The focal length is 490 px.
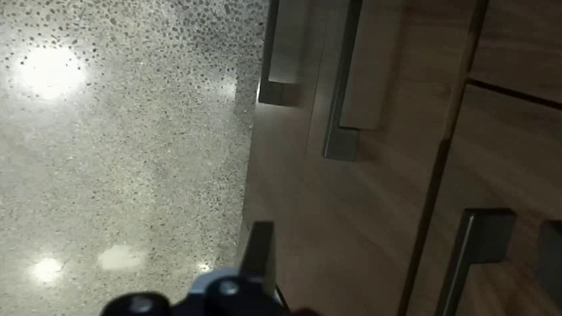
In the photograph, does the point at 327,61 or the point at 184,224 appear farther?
the point at 184,224

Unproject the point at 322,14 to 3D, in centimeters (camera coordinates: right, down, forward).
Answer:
(5.3, -18.1, 62.2)

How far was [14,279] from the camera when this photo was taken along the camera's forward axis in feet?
3.174

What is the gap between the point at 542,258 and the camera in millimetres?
151

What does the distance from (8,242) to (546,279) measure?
0.995 metres

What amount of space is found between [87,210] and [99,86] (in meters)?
0.239

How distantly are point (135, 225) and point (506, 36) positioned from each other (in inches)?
33.26

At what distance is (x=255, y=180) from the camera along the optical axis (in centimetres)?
90.2

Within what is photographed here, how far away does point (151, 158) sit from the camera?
96.5 cm

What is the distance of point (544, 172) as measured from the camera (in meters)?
0.269

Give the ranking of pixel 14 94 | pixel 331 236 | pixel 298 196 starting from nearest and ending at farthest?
pixel 331 236 < pixel 298 196 < pixel 14 94

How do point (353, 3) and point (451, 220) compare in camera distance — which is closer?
point (451, 220)

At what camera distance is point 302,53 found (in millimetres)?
695

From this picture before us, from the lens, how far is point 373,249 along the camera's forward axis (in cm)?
45.2

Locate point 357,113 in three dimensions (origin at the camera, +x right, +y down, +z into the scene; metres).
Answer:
(0.078, -0.045, 0.493)

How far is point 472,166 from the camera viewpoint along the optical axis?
0.330 m

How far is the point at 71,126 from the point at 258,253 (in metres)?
0.859
